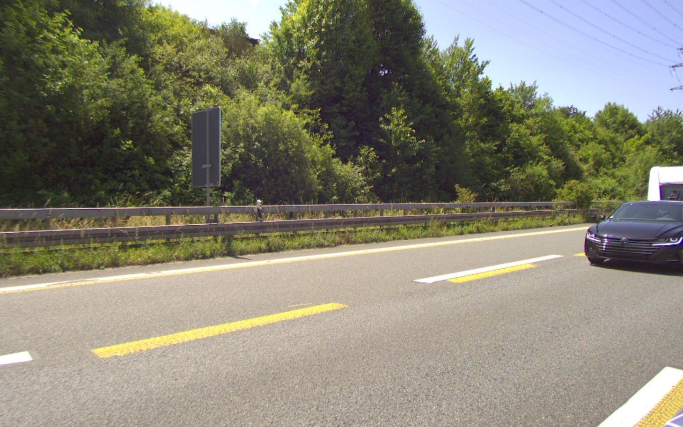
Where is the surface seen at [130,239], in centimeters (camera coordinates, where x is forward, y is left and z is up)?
(1007, 471, -55)

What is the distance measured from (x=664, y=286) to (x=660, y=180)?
8745 mm

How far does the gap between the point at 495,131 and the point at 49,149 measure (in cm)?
2875

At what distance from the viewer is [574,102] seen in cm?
5436

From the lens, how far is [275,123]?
1744 centimetres

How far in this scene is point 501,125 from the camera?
111 ft

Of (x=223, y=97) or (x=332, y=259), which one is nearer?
(x=332, y=259)

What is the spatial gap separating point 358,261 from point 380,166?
38.9 ft

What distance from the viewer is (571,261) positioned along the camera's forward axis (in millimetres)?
11011

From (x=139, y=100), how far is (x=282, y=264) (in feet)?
28.6

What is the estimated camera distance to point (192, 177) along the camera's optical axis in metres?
12.7

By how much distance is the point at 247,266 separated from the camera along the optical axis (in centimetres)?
966

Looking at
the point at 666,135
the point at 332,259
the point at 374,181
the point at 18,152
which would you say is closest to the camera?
the point at 332,259

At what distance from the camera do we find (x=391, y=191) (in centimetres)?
2213

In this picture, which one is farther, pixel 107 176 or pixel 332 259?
pixel 107 176

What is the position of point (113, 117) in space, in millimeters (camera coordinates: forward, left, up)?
(14621, 7474, 3027)

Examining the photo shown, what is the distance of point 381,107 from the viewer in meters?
26.5

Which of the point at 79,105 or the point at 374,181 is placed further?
the point at 374,181

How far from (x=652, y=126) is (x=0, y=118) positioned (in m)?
70.2

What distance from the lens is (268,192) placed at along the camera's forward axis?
17.4 meters

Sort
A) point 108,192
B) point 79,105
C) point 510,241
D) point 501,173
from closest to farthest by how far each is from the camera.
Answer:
1. point 79,105
2. point 108,192
3. point 510,241
4. point 501,173

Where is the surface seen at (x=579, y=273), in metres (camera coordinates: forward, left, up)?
(9.33, -4.53, -1.10)

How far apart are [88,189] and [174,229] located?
4.85 metres
